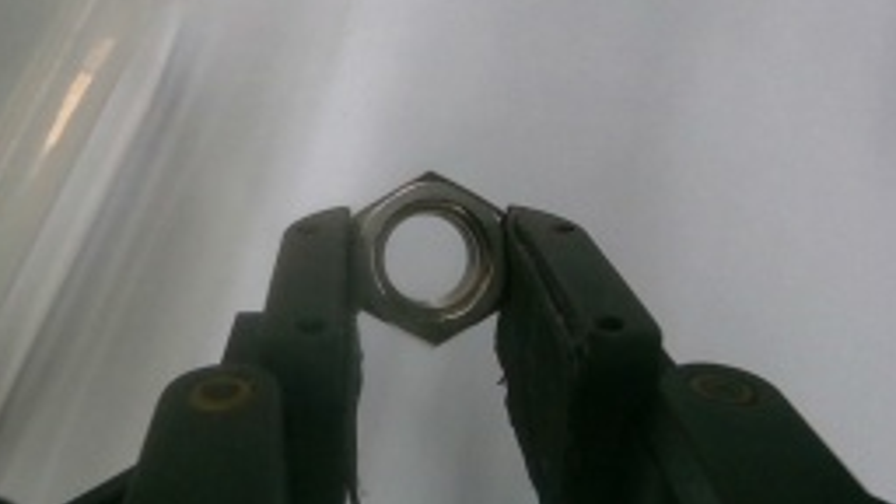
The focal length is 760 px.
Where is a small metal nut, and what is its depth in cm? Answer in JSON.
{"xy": [432, 197], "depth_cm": 9.3}
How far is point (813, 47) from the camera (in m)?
0.200
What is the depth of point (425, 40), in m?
0.184
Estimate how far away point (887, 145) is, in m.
0.199
